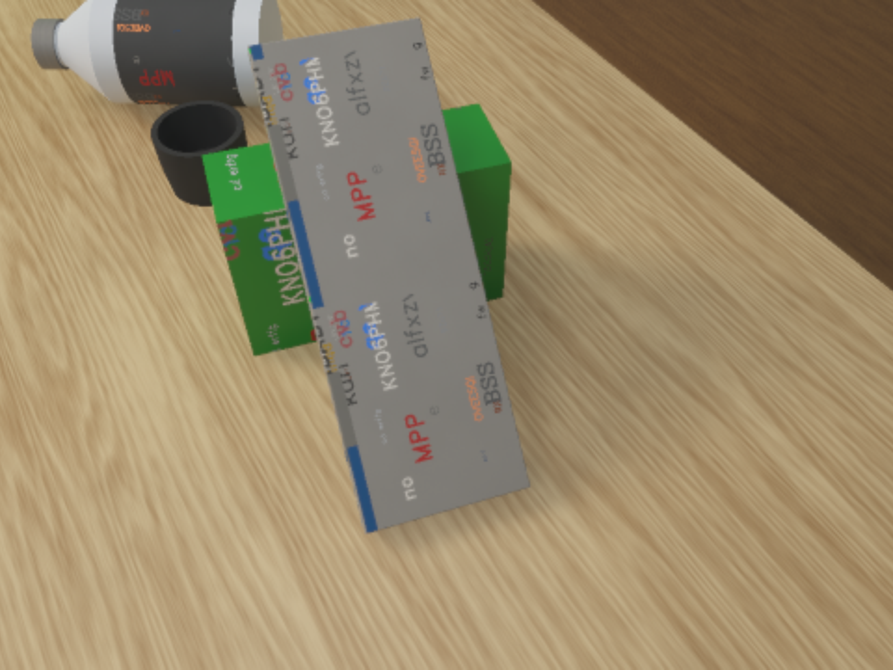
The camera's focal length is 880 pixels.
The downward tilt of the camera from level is 50°.
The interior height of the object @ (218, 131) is 2.9 cm.
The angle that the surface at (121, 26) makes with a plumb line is 51°.
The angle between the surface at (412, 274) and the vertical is 50°.
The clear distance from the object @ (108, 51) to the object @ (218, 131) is 2.3 cm.
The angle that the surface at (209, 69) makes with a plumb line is 12°.
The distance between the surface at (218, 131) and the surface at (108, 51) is 7.8 cm.
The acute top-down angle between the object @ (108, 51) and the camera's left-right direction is 3°.
